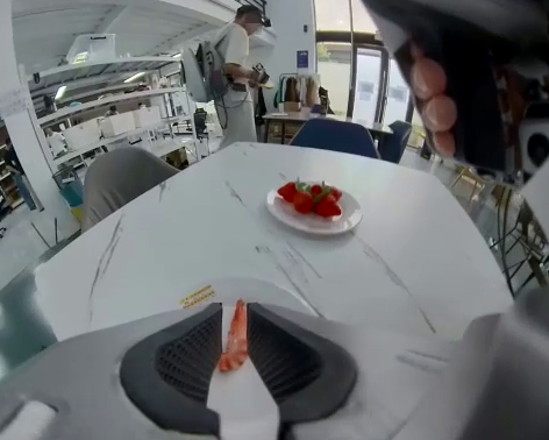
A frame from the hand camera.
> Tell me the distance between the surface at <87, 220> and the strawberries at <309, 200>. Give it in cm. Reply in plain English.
As the crow flies, the surface at <87, 220> to the strawberries at <309, 200> is 63.0 cm.
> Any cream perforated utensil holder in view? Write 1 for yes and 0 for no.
0
